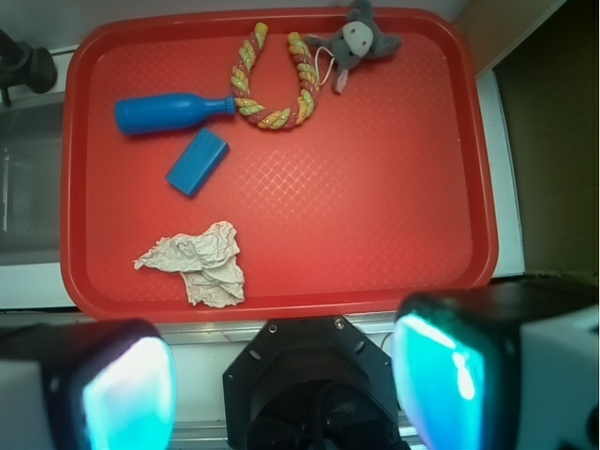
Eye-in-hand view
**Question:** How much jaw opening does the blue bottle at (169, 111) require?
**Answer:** 30 millimetres.

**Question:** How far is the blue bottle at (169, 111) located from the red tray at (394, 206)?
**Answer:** 213 millimetres.

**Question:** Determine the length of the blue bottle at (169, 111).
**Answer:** 104 millimetres.

